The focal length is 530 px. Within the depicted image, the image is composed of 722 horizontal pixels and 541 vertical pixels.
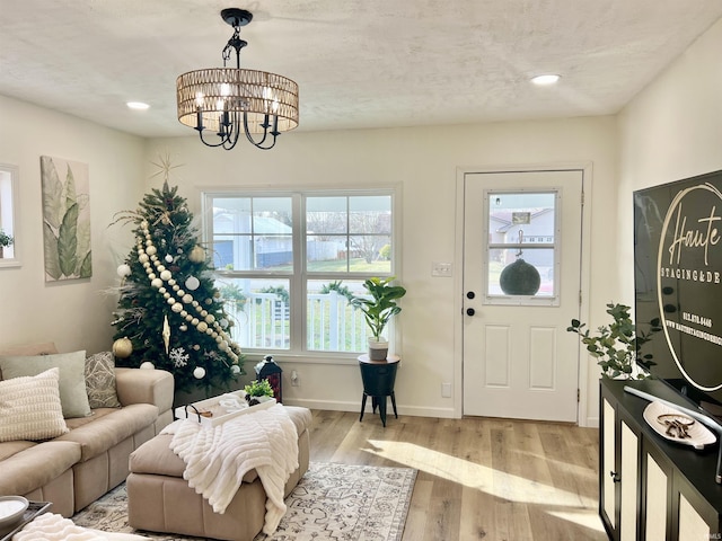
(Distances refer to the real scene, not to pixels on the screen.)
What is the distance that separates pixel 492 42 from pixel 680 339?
61.7 inches

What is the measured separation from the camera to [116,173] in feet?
14.8

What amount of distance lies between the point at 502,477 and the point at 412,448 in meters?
0.70

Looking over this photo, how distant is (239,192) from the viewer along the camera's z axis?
478 cm

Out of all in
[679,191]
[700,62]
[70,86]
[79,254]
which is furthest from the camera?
[79,254]

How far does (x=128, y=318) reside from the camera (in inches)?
162

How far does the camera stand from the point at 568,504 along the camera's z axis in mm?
2988

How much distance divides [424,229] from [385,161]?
0.66 meters

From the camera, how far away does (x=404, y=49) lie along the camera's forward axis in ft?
8.57

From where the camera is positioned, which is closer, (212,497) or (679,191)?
(679,191)

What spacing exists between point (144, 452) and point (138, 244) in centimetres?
194

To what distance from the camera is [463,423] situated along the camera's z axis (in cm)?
433

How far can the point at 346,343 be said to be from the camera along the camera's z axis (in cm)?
470

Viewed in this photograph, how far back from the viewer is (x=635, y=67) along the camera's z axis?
2887 mm

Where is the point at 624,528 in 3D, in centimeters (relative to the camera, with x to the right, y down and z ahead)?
(115, 112, 231)

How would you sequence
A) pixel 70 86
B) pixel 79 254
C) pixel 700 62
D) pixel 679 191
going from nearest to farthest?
pixel 679 191 → pixel 700 62 → pixel 70 86 → pixel 79 254

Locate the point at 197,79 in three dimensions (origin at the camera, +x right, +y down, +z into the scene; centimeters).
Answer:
(-67, -79, 218)

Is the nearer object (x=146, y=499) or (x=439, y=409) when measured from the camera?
(x=146, y=499)

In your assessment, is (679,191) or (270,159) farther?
(270,159)

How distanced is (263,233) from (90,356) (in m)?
1.73

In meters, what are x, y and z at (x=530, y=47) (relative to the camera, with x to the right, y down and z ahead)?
(0.83, -1.10, 2.60)

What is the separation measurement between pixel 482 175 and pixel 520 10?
2.18 m

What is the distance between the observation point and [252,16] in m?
2.21
